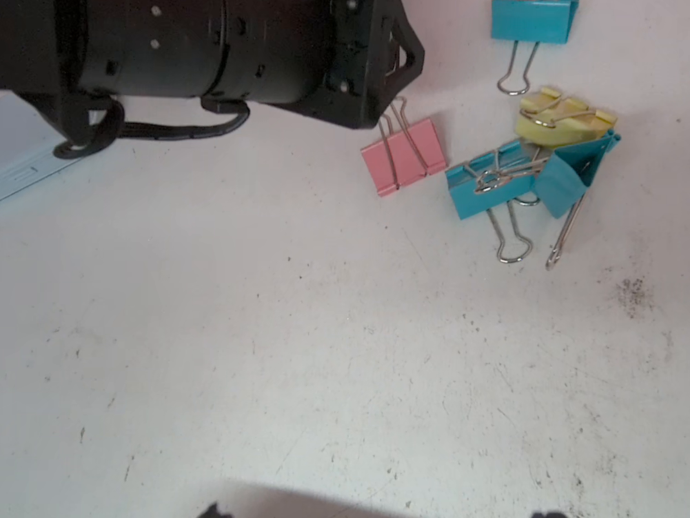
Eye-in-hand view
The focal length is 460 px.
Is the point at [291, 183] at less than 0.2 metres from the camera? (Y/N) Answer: N.
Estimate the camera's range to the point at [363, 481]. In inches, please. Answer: The point at [363, 481] is at a depth of 10.9 inches.
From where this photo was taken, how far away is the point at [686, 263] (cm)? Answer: Along the camera's viewing axis, the point at [686, 263] is 23.9 centimetres out.
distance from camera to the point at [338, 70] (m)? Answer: The depth of the point at [338, 70] is 0.217 metres.
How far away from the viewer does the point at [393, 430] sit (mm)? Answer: The point at [393, 430] is at a depth of 279 millimetres.
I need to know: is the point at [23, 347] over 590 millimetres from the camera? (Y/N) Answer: N.
